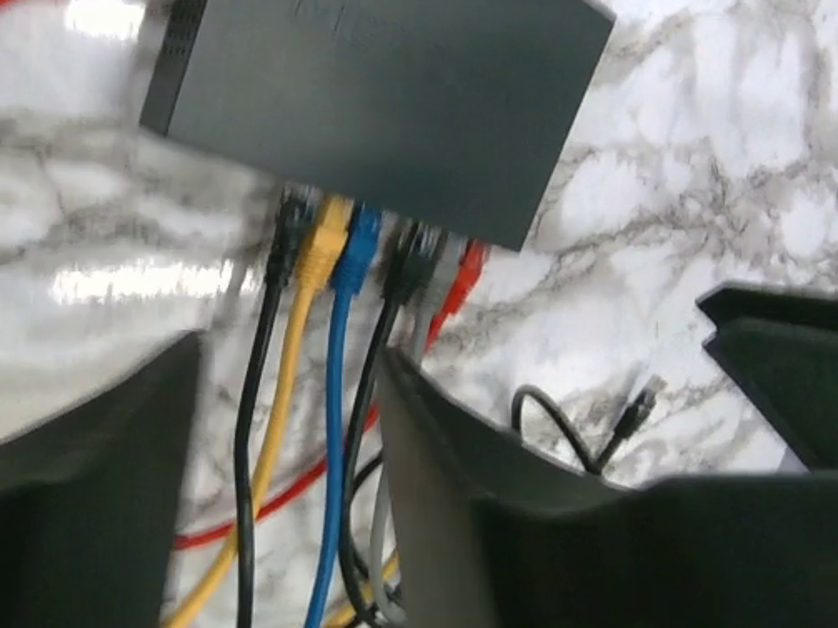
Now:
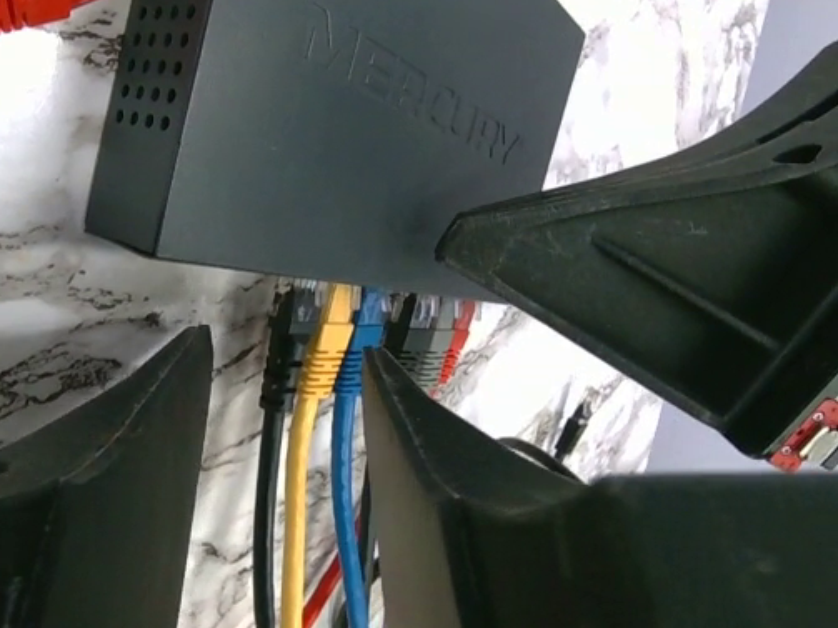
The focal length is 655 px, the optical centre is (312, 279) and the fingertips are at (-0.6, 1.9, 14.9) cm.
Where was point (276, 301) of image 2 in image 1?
[280, 204]
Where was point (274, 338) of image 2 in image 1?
[276, 232]
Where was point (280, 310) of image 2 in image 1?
[282, 211]
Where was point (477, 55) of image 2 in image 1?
[474, 26]
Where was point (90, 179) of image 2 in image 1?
[146, 92]
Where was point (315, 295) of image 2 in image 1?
[308, 200]
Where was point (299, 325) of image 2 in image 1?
[294, 222]
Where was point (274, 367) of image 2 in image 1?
[274, 251]
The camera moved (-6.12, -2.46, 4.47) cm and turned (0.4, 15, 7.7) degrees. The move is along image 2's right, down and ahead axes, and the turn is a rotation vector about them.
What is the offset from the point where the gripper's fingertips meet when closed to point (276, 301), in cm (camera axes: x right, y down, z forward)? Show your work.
In image 1: (280, 204)
Lens distortion: small
Without the rotation = (280, 204) rotated by (-0.4, -15, -7.7) degrees = (92, 222)
Disparity in x = 92 - 276 = -184 px
Pixels from centre = 92 - 312 = -220 px
Depth = (focal length × move right - pixels from centre × move ahead) / disparity = (655 × (-6.12) - (-220) × 4.47) / (-184) = (-4008.6 - (-983.4)) / (-184) = -3025.2 / (-184) = 16.4 cm
Right of the camera = (x - centre x) × depth / focal length = (276 - 312) × 16.4 / 655 = -0.9 cm
Down from the camera = (y - centre y) × depth / focal length = (301 - 279) × 16.4 / 655 = 0.6 cm
From the fingertips = (right, down, depth) - fingertips = (-0.9, 0.6, 16.4) - (-0.6, 1.9, 14.9) = (-0.3, -1.3, 1.5) cm
If I closed now, would that point be between the fingertips? no
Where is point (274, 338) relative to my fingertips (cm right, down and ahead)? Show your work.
In image 1: (276, 232)
Lens distortion: small
Without the rotation = (276, 232) rotated by (-0.4, -15, -7.7) degrees = (92, 252)
Disparity in x = 92 - 274 = -182 px
Pixels from centre = 92 - 312 = -220 px
Depth = (focal length × move right - pixels from centre × move ahead) / disparity = (655 × (-6.12) - (-220) × 4.47) / (-182) = (-4008.6 - (-983.4)) / (-182) = -3025.2 / (-182) = 16.6 cm
Right of the camera = (x - centre x) × depth / focal length = (274 - 312) × 16.6 / 655 = -1.0 cm
Down from the camera = (y - centre y) × depth / focal length = (338 - 279) × 16.6 / 655 = 1.5 cm
From the fingertips = (right, down, depth) - fingertips = (-1.0, 1.5, 16.6) - (-0.6, 1.9, 14.9) = (-0.4, -0.4, 1.7) cm
If I closed now, would that point be between the fingertips? maybe
